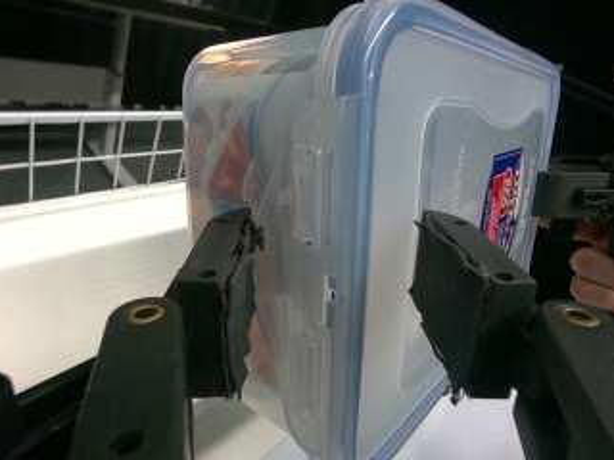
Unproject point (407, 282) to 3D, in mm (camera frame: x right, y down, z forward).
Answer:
(33, 17, 136)

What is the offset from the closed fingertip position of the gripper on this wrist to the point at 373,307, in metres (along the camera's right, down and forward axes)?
(0.011, 0.014, 0.000)

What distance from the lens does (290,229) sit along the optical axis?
11.6 centimetres

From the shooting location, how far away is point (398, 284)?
0.421 feet

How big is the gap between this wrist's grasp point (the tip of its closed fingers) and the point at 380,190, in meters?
0.023

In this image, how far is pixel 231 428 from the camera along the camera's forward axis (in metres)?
0.361

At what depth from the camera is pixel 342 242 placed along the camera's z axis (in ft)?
0.328

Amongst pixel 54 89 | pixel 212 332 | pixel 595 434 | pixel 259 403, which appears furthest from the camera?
pixel 54 89

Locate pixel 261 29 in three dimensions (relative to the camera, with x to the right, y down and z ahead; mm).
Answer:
(-140, -618, 1277)

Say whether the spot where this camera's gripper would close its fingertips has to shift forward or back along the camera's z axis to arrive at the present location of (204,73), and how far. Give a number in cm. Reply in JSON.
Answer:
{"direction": "forward", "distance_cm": 3.8}

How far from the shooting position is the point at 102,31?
58.63 inches

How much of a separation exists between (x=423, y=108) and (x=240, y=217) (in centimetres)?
6.2

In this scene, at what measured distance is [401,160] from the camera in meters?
0.114

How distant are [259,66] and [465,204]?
0.103m

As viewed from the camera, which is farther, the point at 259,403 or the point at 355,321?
the point at 259,403

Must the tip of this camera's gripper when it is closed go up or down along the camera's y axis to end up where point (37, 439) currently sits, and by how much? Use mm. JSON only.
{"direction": "down", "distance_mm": 23}

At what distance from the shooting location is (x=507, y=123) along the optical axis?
20.0cm

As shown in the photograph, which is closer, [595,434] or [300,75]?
[595,434]

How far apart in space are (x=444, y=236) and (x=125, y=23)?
1.716 metres

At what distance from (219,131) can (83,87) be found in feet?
5.564

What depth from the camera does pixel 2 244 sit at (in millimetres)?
208

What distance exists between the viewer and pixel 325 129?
9.5 cm

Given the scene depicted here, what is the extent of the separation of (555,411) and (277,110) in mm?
92

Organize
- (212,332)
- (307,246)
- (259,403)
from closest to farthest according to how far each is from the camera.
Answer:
(212,332) < (307,246) < (259,403)

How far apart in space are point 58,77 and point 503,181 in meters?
1.693

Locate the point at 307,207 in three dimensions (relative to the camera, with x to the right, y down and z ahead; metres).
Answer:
(0.000, -0.006, 0.104)

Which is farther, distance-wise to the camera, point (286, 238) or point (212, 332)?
point (286, 238)
